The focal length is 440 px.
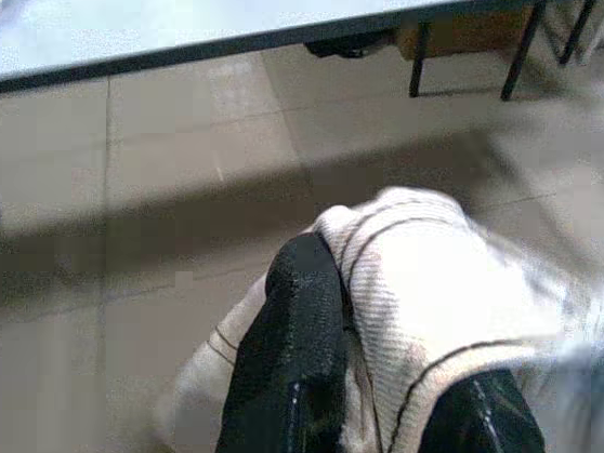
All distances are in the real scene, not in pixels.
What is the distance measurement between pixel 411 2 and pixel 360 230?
0.348 meters

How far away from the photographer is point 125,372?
2.908 ft

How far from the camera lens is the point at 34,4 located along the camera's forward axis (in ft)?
1.307

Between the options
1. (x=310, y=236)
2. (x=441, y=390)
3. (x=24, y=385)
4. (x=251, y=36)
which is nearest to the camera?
(x=441, y=390)

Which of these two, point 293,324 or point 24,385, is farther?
point 24,385

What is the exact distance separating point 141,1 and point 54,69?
0.111 meters

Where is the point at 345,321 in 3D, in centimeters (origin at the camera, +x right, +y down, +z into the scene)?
(0.7, 1.6, 7.3)

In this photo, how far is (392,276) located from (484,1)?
385mm

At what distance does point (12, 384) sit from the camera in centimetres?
88.4

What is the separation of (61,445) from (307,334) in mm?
979

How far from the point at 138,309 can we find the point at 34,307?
0.227 m

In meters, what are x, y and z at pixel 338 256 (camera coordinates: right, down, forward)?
(0.007, 0.006, 0.080)

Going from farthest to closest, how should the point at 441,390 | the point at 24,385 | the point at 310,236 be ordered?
the point at 24,385 → the point at 310,236 → the point at 441,390

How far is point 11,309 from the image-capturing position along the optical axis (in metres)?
0.956

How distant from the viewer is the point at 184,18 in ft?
1.199

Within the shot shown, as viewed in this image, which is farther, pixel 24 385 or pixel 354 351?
pixel 24 385

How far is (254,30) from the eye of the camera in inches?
13.65

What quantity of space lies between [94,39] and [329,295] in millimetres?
372

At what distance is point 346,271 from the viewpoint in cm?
7.6

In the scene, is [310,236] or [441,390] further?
[310,236]

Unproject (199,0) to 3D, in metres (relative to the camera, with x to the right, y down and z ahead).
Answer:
(-0.091, -0.200, 0.383)

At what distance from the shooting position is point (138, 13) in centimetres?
37.7

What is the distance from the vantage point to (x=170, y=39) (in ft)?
1.140
